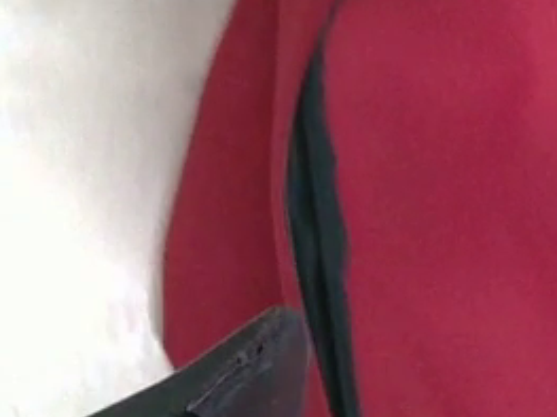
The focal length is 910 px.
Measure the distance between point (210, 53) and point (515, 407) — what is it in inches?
6.21

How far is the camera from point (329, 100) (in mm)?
266

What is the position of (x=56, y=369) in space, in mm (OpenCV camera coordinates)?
(-61, 46, 289)

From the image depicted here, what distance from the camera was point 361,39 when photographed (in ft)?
0.882

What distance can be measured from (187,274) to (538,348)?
12.3cm

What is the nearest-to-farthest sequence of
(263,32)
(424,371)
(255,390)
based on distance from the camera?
(255,390)
(263,32)
(424,371)

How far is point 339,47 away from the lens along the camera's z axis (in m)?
0.266

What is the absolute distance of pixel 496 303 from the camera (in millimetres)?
305

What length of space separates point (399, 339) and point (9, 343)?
0.112m

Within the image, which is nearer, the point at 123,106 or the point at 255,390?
the point at 255,390

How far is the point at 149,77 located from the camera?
275 mm

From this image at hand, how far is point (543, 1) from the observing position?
0.283 m

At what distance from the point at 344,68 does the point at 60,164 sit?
0.270 ft

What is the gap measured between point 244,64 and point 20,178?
67 mm

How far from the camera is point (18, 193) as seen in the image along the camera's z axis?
27.3 centimetres

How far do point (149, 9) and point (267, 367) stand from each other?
0.169 m

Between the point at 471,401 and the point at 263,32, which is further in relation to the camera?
the point at 471,401

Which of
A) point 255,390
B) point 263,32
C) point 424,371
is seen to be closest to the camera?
point 255,390

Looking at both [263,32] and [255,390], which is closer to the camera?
[255,390]

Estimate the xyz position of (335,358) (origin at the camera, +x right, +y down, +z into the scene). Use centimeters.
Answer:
(1.8, 4.5, 28.0)

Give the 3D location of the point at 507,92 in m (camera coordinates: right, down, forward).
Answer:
(0.073, -0.038, 0.287)

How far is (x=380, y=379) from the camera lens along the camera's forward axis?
0.295m

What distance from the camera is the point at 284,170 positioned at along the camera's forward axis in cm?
25.8
